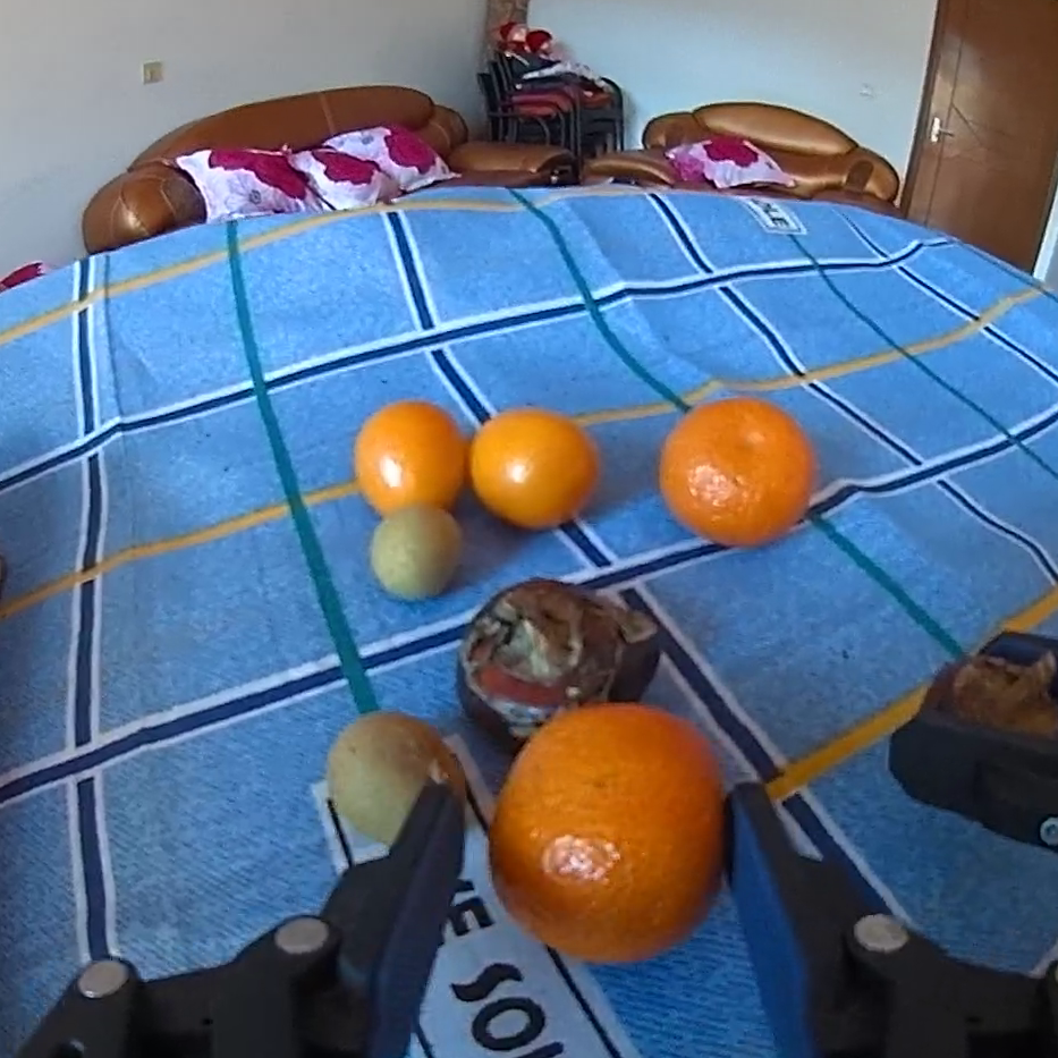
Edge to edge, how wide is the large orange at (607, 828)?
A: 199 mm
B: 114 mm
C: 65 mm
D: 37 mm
D
